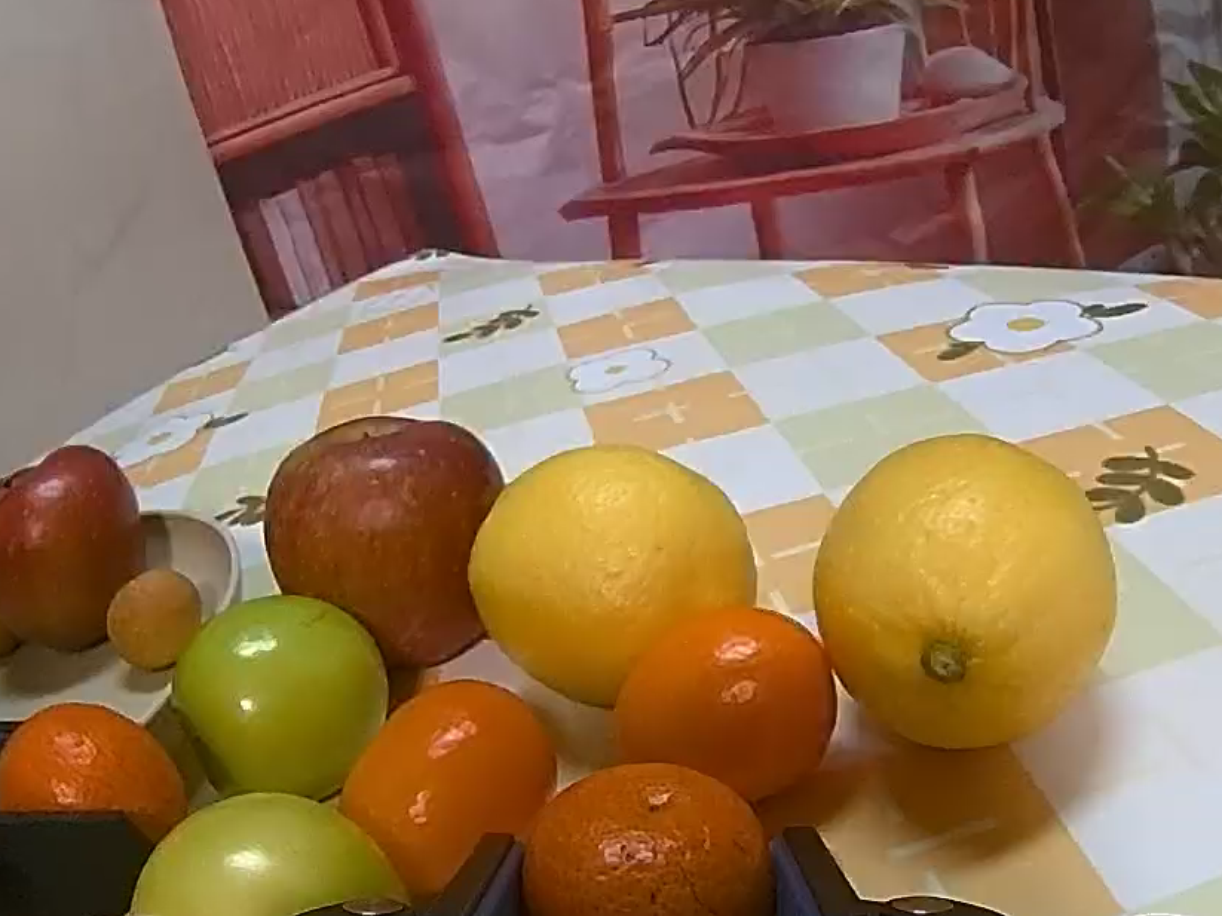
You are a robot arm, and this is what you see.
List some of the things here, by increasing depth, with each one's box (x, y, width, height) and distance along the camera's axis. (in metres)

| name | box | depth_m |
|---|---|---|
| yellow lemon | [814, 435, 303, 313] | 0.174 |
| green fruit | [172, 595, 216, 204] | 0.218 |
| yellow lemon | [469, 445, 287, 262] | 0.221 |
| red apple | [264, 419, 239, 249] | 0.247 |
| small brown fruit | [107, 567, 96, 104] | 0.290 |

